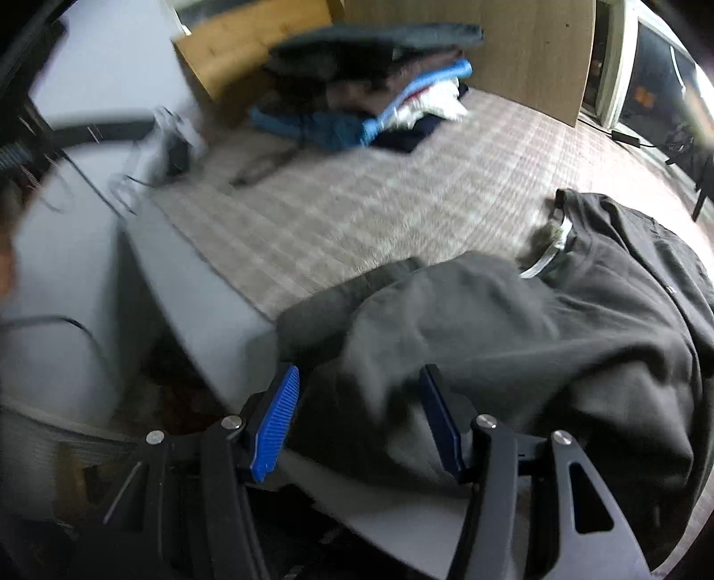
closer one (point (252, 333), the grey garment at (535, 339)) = grey garment at (535, 339)
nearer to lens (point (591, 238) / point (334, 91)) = point (591, 238)
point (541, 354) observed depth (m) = 0.125
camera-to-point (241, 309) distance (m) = 0.236
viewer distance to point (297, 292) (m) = 0.233
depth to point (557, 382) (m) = 0.118
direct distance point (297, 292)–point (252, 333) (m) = 0.053
